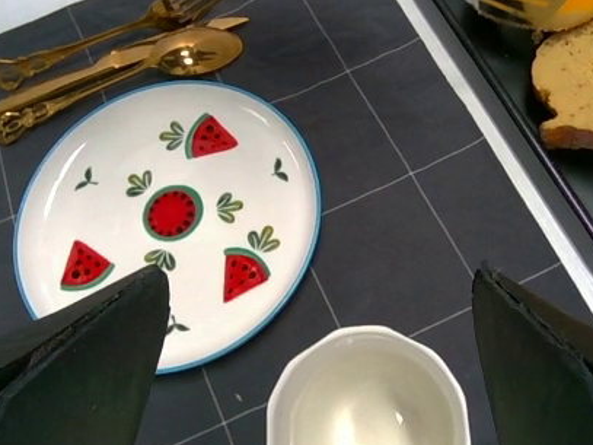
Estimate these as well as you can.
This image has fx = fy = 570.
viewer distance to the spot at (210, 54)	44.0 centimeters
depth to the spot at (3, 248)	41.3 centimeters
line length the spot at (40, 444) to the spot at (3, 248)	36.5 centimeters
camera distance the spot at (287, 235) minus the spot at (40, 444)	28.6 centimeters
camera depth of the spot at (168, 438)	34.5 centimeters
the spot at (386, 129) camera depth	39.6 centimeters
